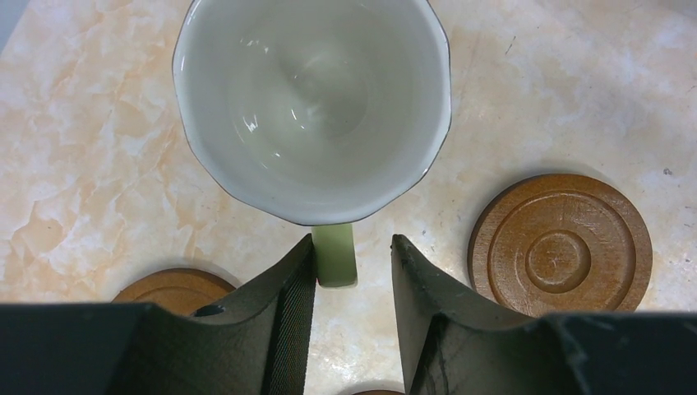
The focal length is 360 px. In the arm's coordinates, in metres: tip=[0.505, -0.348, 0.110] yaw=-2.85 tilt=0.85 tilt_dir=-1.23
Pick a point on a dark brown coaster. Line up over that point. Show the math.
Dark brown coaster: at (562, 254)
Going straight down, the gripper lands at: (354, 243)
Gap right in the image ≈ 0.127 m
Gap up in the image ≈ -0.018 m
Image right, in the arm's axes = (cos(yaw), sin(yaw)) = (cos(-2.85), sin(-2.85)) = (-0.958, -0.287)
Image up, in the arm's axes = (-sin(yaw), cos(yaw)) = (0.287, -0.958)
Move = gap right × image right + gap up × image up = 0.127 × (-0.958, -0.287) + (-0.018) × (0.287, -0.958) = (-0.127, -0.019) m
New position = tip + move = (0.505, -0.348) + (-0.127, -0.019) = (0.378, -0.367) m
Length of the move = √((-0.127)² + (-0.019)²) = 0.128 m
Lined up already (within 0.02 m)? 0.128 ≥ 0.02, so no
